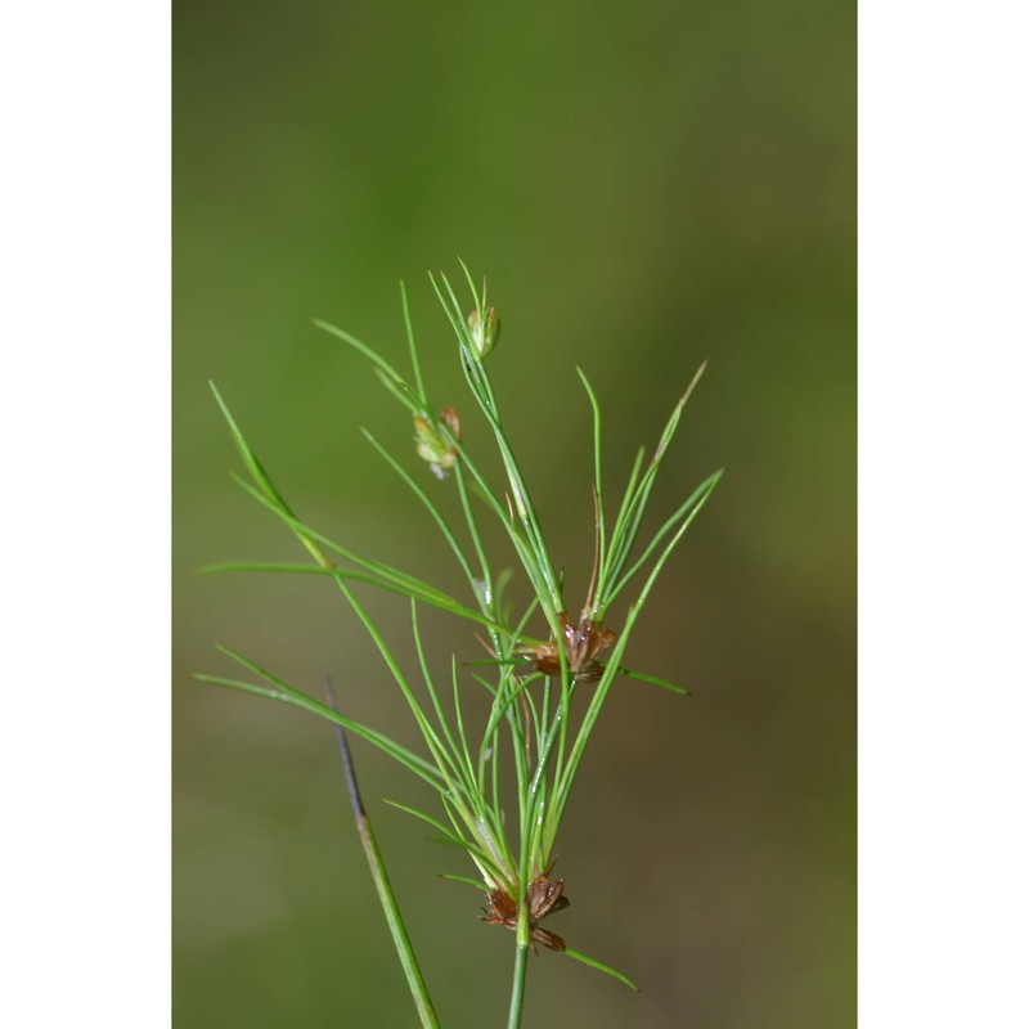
In the real world, the longest dimension of the narrow grass-like leaf at (336, 719) is about 2.2 cm.
